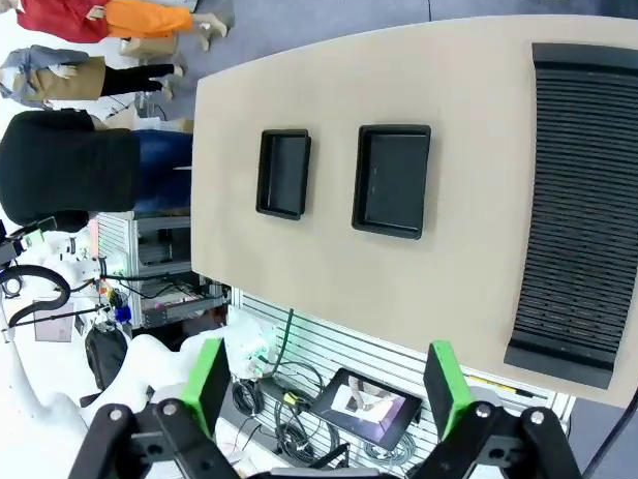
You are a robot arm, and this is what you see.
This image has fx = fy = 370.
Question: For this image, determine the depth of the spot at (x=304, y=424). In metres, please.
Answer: Approx. 1.052m.

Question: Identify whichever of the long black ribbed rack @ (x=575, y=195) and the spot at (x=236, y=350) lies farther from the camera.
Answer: The spot at (x=236, y=350).

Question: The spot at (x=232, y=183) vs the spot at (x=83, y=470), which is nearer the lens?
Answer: The spot at (x=83, y=470).

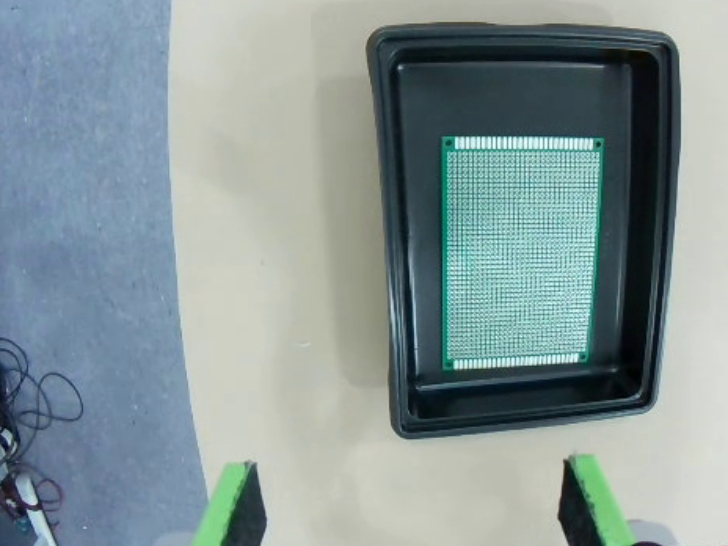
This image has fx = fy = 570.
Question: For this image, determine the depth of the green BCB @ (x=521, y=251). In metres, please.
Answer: Approx. 0.269m.

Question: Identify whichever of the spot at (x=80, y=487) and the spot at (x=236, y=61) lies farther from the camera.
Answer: The spot at (x=80, y=487).

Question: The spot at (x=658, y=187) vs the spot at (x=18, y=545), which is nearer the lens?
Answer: The spot at (x=658, y=187).

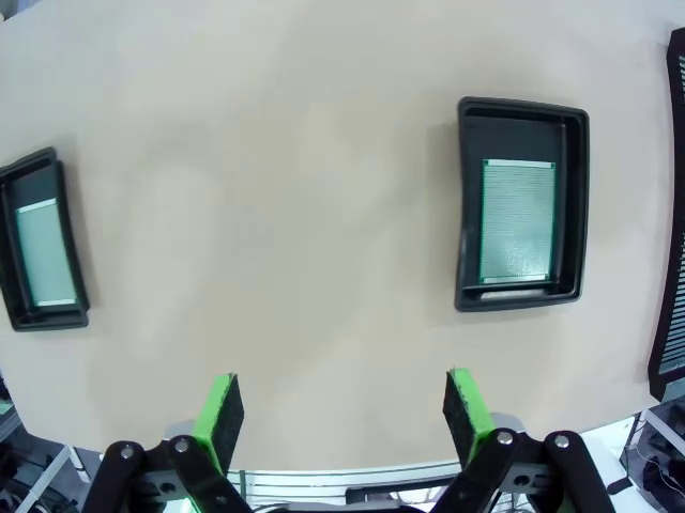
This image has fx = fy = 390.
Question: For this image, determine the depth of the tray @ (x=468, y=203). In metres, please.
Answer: Approx. 0.319m.

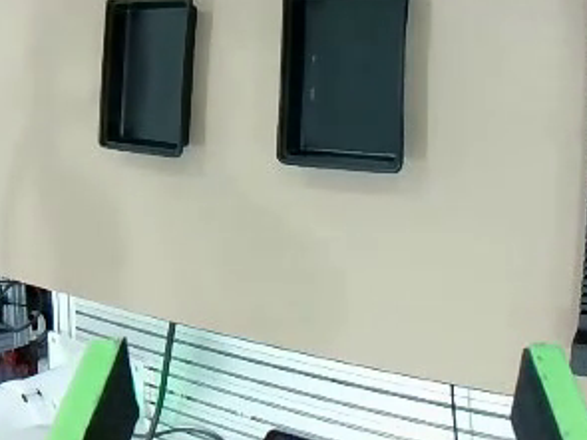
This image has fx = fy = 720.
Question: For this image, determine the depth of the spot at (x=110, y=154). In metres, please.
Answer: Approx. 0.906m.

